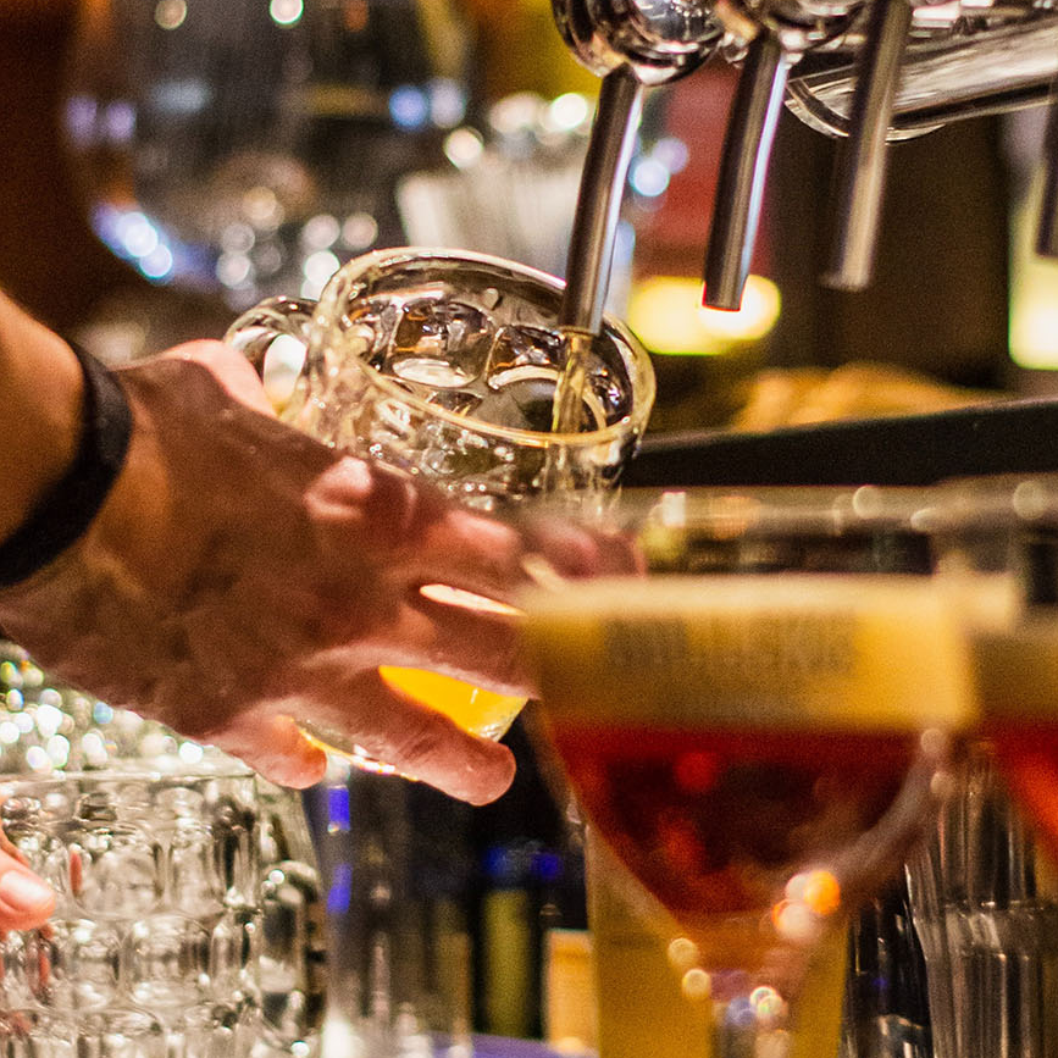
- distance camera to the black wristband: 1.2 m
